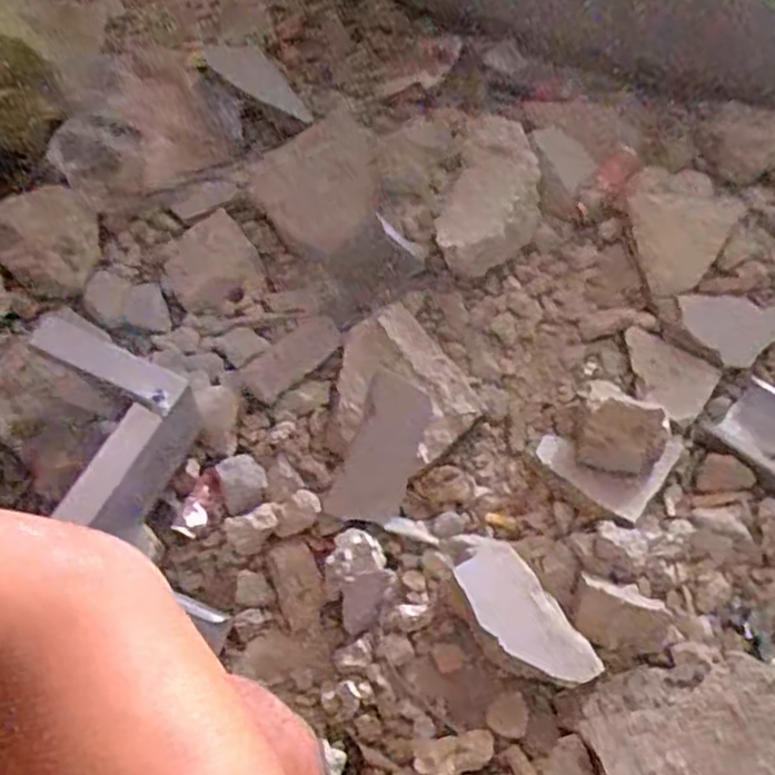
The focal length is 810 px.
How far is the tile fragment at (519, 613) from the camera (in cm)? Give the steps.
Edges: (468, 548), (577, 686)
True size ≈ 13.3 cm
Size in the image = √((577 - 468)² + (686 - 548)²) = 176 px
Depth = focal length × true size / size in the image = 810 × 13.3 / 176 = 61.2 cm
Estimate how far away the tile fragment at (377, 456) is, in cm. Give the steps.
Edges: (404, 378), (345, 521)
True size ≈ 13.7 cm
Size in the image = √((404 - 345)² + (521 - 378)²) = 155 px
Depth = focal length × true size / size in the image = 810 × 13.7 / 155 = 71.6 cm
